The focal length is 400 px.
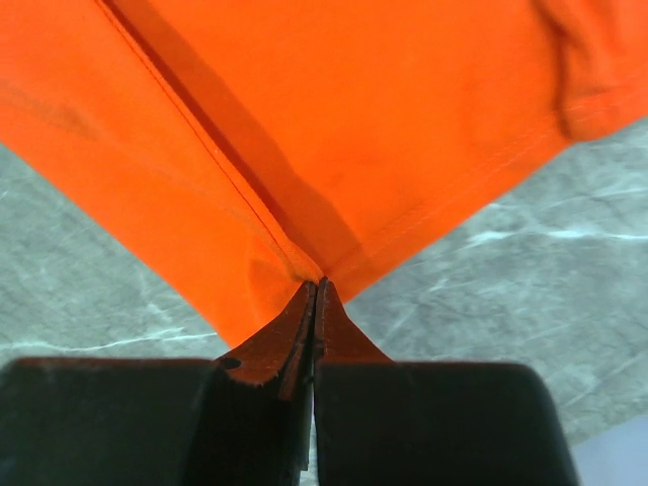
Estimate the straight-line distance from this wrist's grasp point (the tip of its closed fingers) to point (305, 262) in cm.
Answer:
1.2

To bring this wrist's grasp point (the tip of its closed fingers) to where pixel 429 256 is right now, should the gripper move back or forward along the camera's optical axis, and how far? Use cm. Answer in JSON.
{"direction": "forward", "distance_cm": 3.9}

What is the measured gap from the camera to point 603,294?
8.21 inches

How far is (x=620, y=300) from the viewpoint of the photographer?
0.21 metres

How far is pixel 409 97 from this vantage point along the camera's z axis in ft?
0.50

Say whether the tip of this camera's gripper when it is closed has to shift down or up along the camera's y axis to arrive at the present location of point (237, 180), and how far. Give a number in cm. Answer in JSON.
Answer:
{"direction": "up", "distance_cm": 4.1}

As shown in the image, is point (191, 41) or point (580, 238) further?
point (580, 238)

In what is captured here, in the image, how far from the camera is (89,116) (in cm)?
13.7

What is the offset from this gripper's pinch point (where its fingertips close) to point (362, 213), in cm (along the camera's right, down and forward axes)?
(1.9, -3.0, 2.1)

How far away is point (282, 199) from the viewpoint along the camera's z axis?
165mm

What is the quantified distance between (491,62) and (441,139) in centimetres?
3.3

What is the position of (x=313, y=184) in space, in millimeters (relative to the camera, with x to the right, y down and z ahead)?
(-8, -23, 164)

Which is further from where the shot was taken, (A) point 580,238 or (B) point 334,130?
(A) point 580,238

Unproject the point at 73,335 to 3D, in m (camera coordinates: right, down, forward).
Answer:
(-0.124, 0.046, 0.189)

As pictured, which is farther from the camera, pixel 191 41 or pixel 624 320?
pixel 624 320

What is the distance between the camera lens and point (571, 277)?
0.663 feet

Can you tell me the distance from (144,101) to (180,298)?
0.09 metres

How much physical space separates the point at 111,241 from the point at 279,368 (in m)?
0.13

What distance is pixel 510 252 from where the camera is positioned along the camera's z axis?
19.2 cm

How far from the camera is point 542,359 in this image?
225mm

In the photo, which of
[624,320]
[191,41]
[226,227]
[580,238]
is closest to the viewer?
[191,41]

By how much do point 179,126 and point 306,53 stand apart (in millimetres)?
52

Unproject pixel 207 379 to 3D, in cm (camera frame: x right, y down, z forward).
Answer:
(-1.0, 1.2, 3.3)

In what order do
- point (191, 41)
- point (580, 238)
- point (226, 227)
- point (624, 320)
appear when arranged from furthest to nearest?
1. point (624, 320)
2. point (580, 238)
3. point (226, 227)
4. point (191, 41)

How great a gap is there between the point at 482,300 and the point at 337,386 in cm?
18.7

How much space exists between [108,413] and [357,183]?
5.58 inches

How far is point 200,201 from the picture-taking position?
155 mm
